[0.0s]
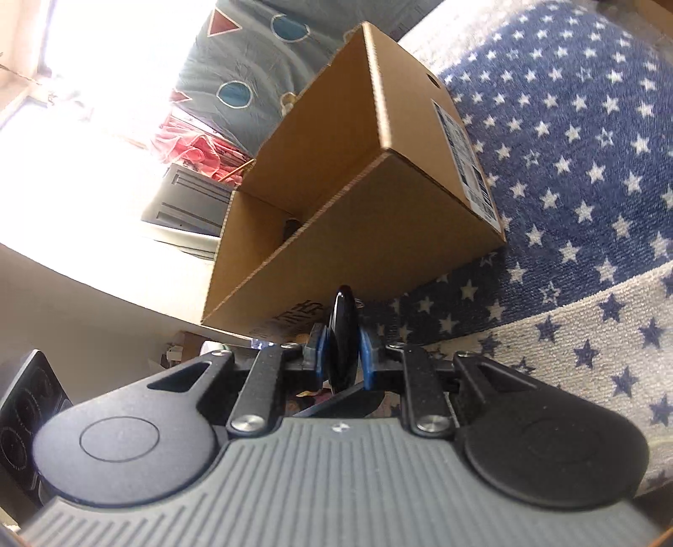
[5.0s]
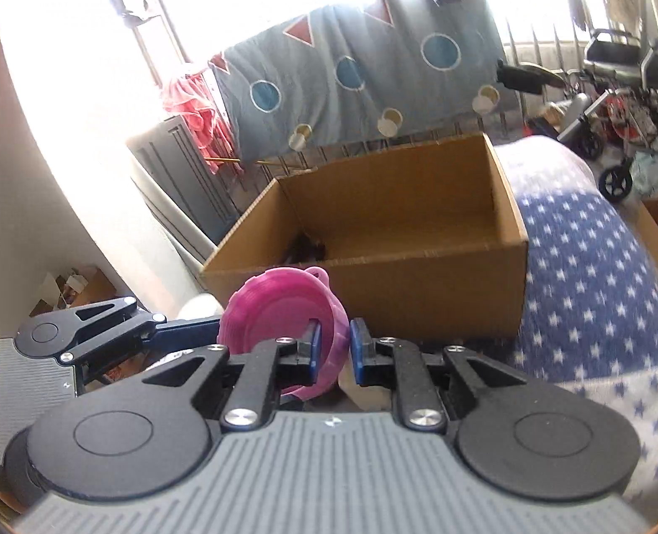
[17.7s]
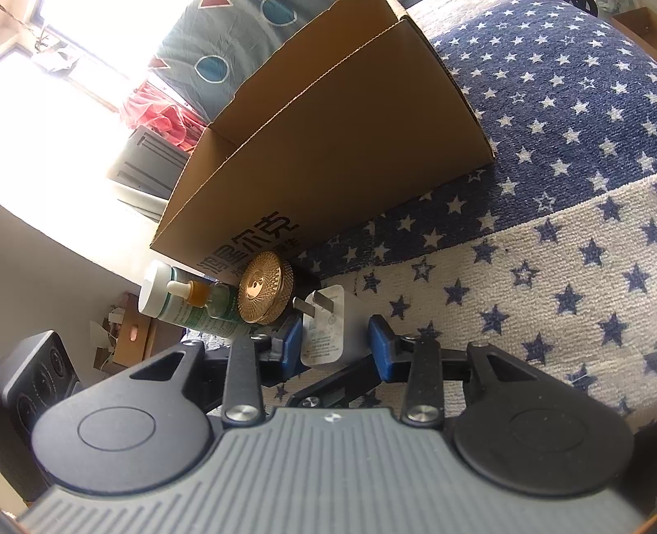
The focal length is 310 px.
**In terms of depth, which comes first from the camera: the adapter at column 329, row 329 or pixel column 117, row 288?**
adapter at column 329, row 329

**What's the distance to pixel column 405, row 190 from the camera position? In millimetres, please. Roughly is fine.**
220

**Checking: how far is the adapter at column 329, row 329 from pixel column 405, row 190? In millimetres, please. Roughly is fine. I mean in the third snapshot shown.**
129

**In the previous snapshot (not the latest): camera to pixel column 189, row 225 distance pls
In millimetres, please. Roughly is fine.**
1352

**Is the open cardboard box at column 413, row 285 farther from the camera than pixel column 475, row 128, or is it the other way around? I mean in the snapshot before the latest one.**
pixel column 475, row 128

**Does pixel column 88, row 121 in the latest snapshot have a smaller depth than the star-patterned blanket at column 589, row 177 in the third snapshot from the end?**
No

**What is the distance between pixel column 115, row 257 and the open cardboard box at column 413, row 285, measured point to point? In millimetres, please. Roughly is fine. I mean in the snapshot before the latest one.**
1157

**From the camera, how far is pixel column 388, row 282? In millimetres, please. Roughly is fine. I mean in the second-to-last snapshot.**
261

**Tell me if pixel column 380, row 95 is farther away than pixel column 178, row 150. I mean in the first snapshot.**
No

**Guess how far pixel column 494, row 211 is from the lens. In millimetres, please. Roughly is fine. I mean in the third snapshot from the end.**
205

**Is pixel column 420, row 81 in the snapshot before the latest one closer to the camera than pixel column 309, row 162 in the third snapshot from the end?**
No

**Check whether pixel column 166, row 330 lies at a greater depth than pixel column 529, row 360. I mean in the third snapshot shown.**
Yes

